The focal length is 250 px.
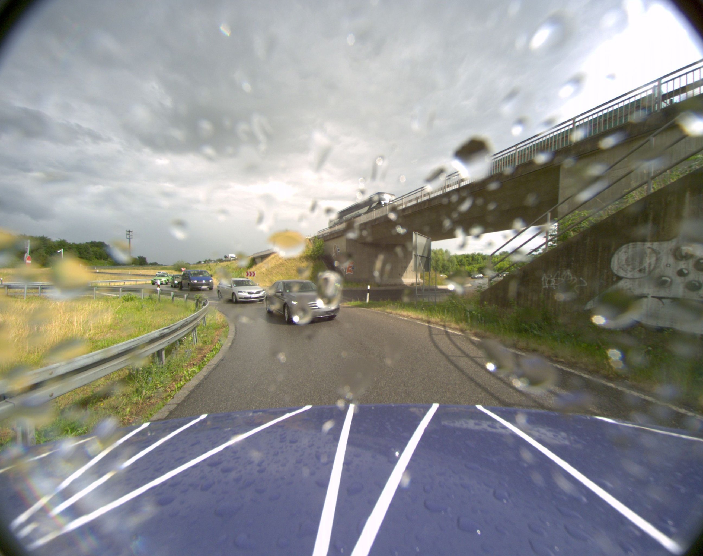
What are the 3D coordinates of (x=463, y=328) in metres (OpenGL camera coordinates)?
(3.26, -1.39, -7.24)

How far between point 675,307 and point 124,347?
11857mm

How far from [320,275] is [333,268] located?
8.10ft

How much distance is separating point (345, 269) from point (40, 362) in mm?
24643

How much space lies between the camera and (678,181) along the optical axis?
18.5 ft

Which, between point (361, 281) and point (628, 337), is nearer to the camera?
point (628, 337)

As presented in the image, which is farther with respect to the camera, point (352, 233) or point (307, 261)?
point (307, 261)

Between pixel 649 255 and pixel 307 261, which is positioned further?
pixel 307 261

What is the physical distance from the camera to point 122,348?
243 inches

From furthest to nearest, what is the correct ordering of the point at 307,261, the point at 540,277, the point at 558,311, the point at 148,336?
the point at 307,261
the point at 148,336
the point at 540,277
the point at 558,311

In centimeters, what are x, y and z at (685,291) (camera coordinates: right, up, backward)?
(566, -19, -420)

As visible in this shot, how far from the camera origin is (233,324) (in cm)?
903

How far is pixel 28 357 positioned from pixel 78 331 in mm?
2456

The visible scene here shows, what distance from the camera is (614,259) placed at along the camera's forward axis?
517 centimetres

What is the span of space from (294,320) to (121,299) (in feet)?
51.6

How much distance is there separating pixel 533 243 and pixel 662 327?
10.9 ft

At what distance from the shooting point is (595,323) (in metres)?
5.48

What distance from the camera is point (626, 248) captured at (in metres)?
4.99

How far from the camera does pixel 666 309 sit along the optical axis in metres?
4.41

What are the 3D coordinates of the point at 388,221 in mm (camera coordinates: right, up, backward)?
(3026, 4975, -20865)

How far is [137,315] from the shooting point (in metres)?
11.6

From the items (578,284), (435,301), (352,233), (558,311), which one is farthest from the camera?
(352,233)

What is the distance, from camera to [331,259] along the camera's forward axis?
3190cm
